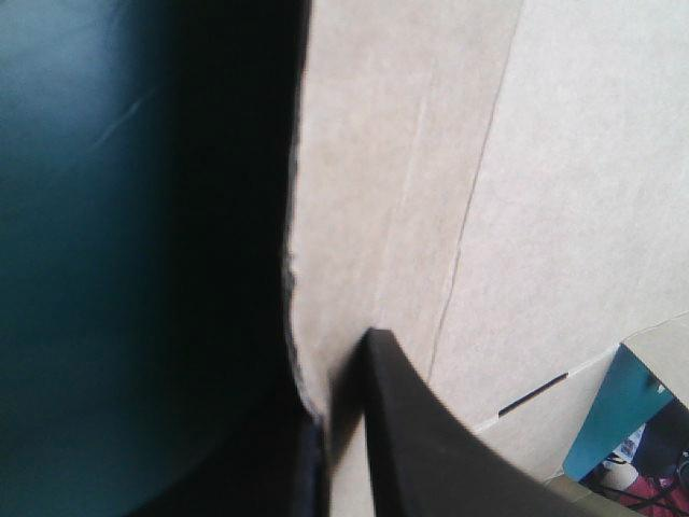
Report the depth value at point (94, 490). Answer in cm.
11.1
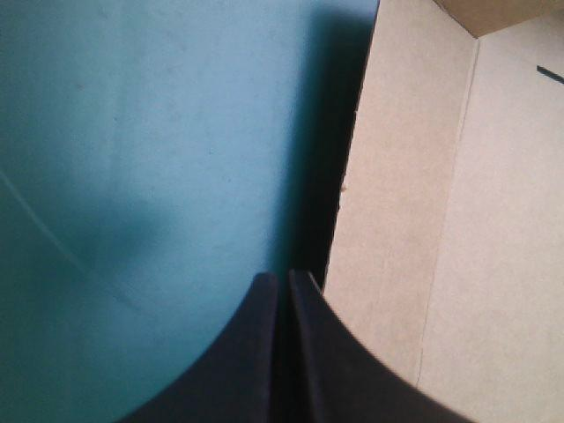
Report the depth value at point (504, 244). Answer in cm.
29.4
